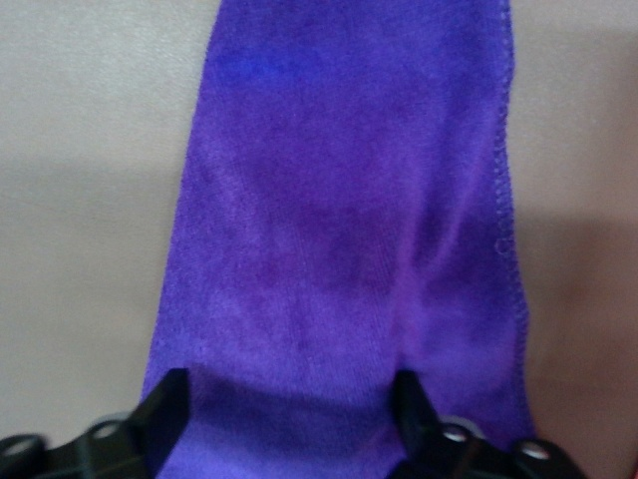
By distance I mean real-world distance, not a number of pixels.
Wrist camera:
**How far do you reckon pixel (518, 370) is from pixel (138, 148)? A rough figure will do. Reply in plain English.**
A straight line from pixel (518, 370) to pixel (138, 148) would be 166 mm long.

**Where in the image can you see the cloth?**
(339, 230)

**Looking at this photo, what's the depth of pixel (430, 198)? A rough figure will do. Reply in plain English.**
Pixel (430, 198) has a depth from the camera of 132 mm.

